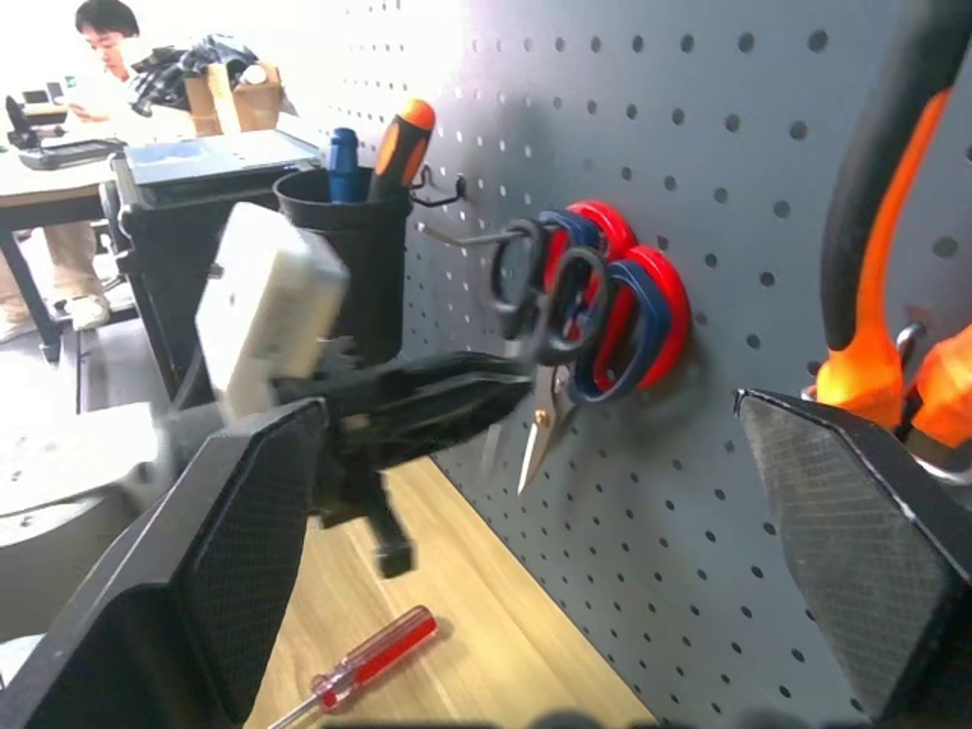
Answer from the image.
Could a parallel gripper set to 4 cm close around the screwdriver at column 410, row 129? Yes
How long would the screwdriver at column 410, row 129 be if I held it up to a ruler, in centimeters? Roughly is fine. 6 cm
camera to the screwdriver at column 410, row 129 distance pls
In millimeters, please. 350 mm
